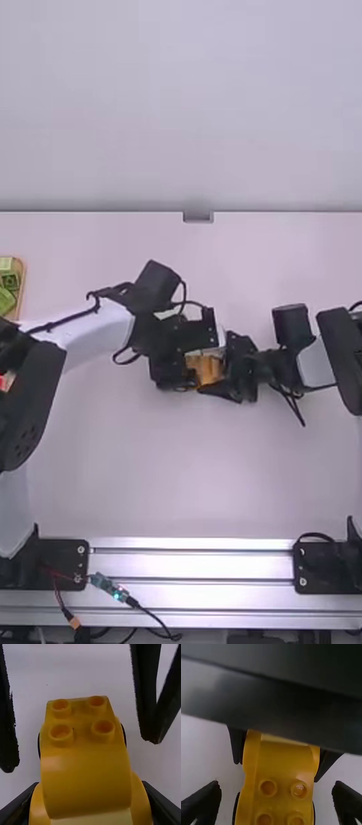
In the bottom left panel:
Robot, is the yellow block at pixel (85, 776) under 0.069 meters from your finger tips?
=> Yep
